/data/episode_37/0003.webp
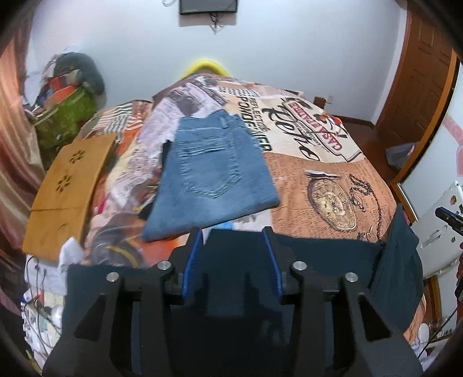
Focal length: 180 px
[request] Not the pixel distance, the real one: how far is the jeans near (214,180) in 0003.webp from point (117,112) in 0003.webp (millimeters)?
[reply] 782 mm
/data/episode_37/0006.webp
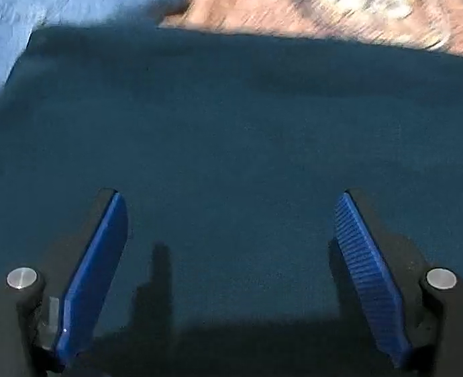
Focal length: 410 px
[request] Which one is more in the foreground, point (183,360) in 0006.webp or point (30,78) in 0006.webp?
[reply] point (183,360) in 0006.webp
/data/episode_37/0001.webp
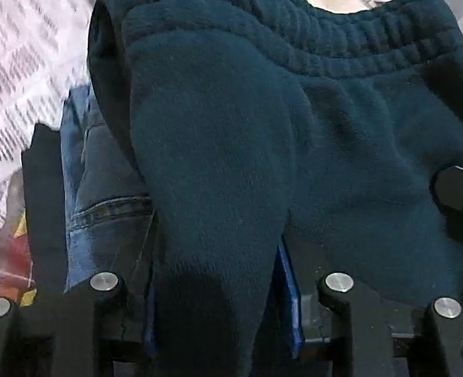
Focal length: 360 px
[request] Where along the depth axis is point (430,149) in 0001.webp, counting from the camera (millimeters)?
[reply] 138 mm
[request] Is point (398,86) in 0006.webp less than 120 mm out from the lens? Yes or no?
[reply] no
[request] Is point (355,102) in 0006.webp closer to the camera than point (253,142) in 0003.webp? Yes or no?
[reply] yes
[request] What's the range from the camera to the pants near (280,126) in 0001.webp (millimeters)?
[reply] 105 mm
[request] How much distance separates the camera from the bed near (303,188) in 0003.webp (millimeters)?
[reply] 326 mm
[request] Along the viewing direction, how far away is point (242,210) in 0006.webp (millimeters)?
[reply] 179 mm
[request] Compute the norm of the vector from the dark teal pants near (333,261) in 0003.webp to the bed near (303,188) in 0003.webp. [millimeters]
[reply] 158 mm
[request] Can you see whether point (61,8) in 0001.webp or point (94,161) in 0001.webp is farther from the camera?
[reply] point (61,8) in 0001.webp
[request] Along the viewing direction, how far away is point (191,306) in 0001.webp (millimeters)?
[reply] 83 mm
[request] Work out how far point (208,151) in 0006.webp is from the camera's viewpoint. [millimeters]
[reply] 189 mm
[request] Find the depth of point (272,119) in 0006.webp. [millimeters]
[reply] 187 mm
